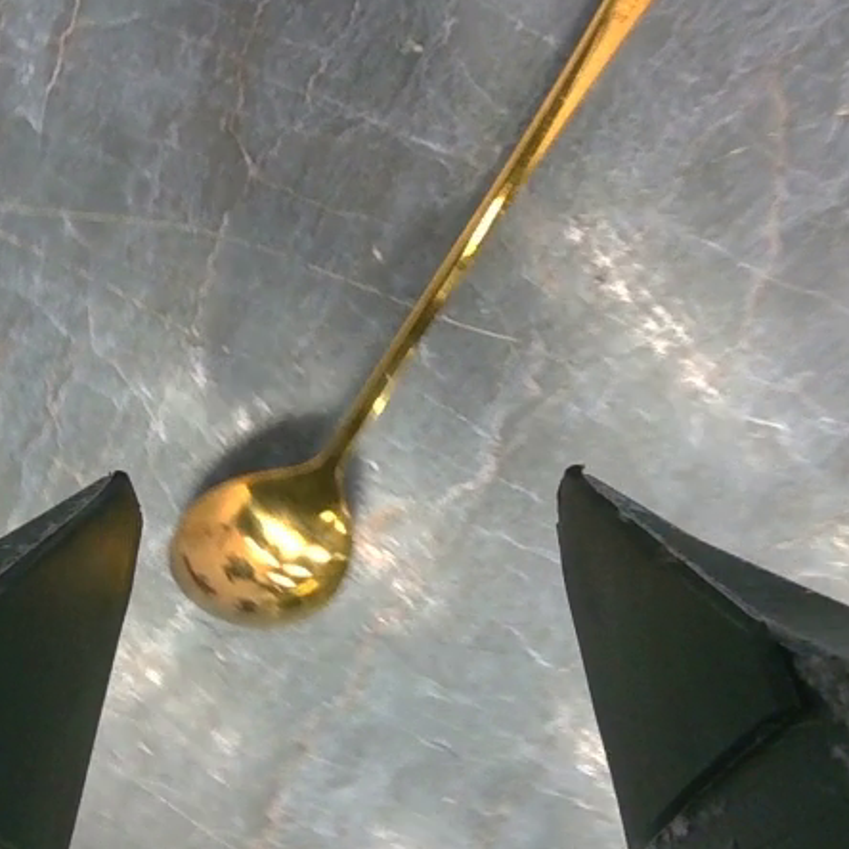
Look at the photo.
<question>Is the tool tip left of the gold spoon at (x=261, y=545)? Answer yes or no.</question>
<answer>No.</answer>
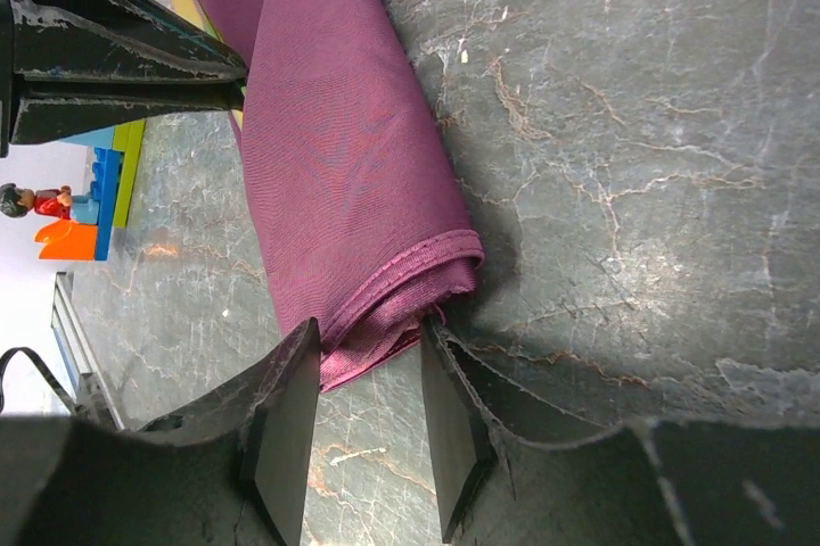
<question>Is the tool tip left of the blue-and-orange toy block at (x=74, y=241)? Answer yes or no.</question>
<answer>No.</answer>
